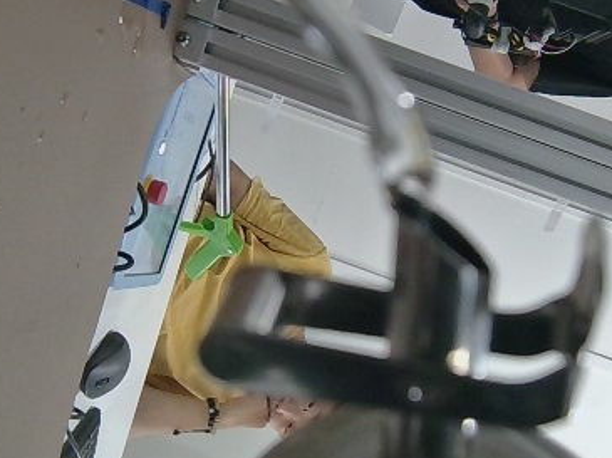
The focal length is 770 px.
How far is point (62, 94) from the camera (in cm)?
42.9
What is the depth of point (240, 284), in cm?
17.4
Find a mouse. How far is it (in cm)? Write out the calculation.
Position in the image: (109, 359)
Edges: (90, 398), (122, 335)
Span in pixels = √((122 − 90)² + (398 − 335)²) = 71 px
Actual span ≈ 9.3 cm
Depth = focal length × actual span ÷ span in pixels = 770 × 9.3 ÷ 71 = 100.9 cm
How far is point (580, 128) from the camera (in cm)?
53.9
